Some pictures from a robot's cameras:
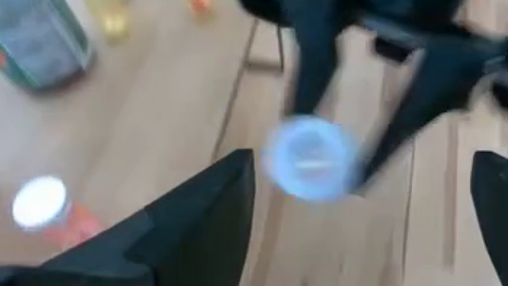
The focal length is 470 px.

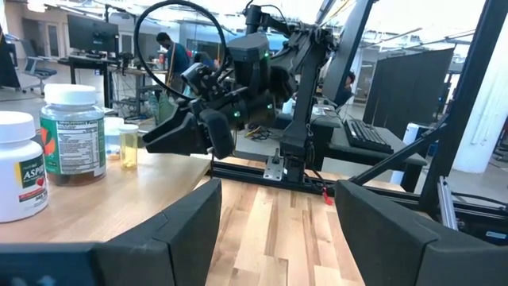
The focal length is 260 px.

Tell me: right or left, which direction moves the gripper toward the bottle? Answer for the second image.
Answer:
left
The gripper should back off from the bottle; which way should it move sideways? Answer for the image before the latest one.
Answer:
right
